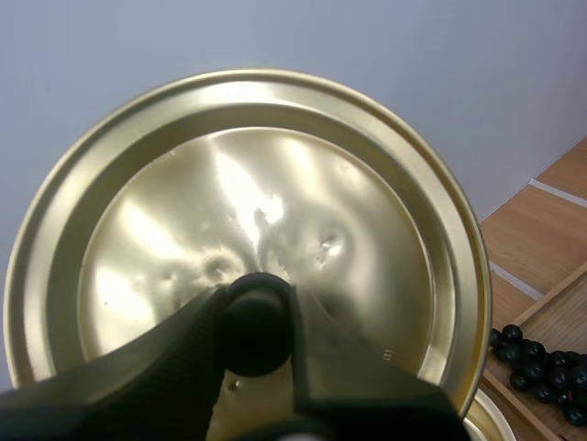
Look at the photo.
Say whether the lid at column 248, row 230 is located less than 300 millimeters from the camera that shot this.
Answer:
yep
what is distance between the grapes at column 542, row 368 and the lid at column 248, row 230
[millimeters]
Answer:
379
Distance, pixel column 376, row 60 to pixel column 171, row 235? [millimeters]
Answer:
291
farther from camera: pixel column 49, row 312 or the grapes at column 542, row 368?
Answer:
grapes at column 542, row 368
